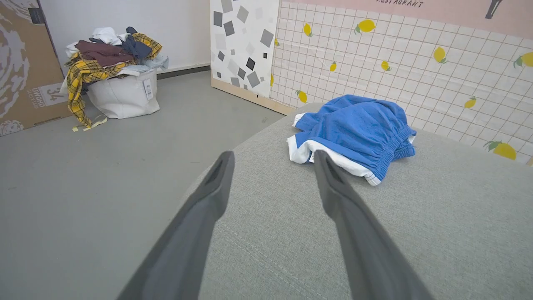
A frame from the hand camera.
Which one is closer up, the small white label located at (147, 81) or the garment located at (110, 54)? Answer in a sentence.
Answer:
Between the small white label located at (147, 81) and the garment located at (110, 54), the one more in the foreground is the garment.
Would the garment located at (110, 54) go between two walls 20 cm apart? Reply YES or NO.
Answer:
YES
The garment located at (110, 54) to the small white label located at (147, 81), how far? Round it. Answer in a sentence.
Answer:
A string stretched from the garment located at (110, 54) to the small white label located at (147, 81) would measure 20 cm.
